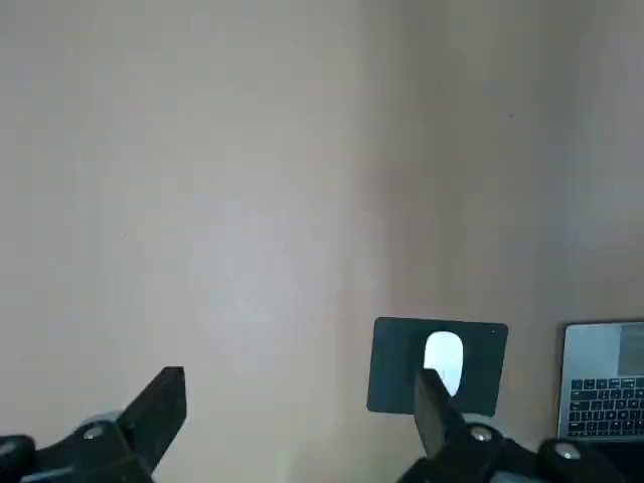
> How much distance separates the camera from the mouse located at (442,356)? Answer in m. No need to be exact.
About 0.60 m
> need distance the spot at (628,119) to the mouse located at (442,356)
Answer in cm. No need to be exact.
About 43 cm
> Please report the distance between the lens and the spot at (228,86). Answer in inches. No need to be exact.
About 21 in
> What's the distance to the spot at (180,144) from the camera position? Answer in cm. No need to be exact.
About 56 cm
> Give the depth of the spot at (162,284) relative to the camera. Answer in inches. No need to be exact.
About 23 in
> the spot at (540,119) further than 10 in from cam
Yes
